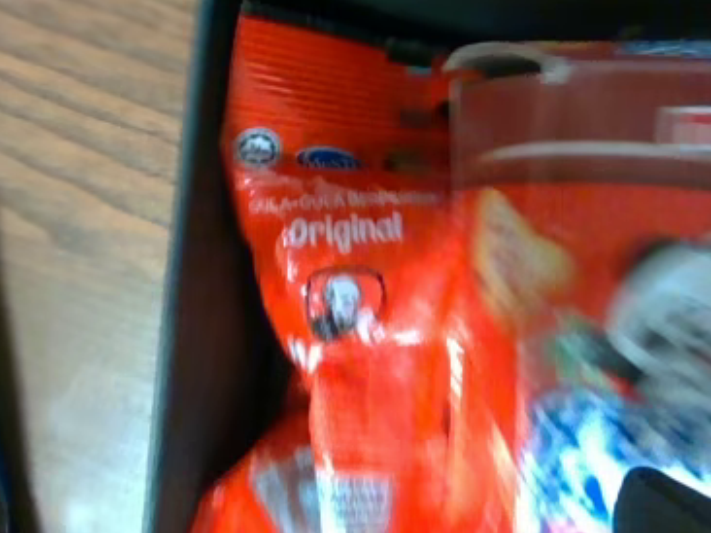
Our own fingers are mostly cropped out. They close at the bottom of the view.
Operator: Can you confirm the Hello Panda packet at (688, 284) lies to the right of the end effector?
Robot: Yep
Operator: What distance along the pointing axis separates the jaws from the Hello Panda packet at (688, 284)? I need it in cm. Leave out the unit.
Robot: 2.8
